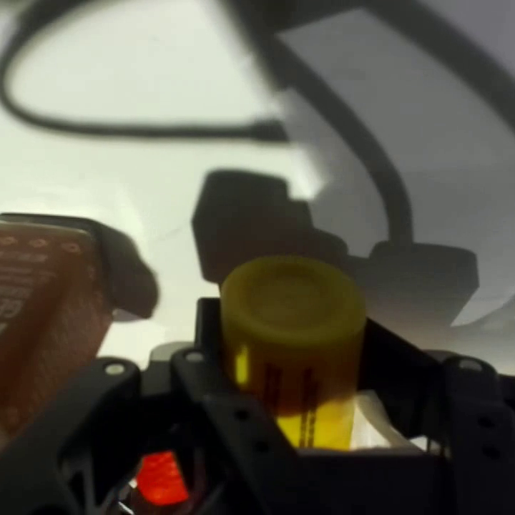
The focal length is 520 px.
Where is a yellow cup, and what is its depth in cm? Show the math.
Pixel: (297, 305)
Endpoints: (225, 347), (360, 355)
Span in the image = sqrt((360 - 225)**2 + (355 - 347)**2) = 135 px
Real span ~ 3.5 cm
Distance from the camera = focal length * real span / span in the image = 520 * 3.5 / 135 = 13.5 cm
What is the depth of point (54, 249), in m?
0.170
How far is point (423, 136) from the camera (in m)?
0.130
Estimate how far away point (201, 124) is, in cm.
14.3
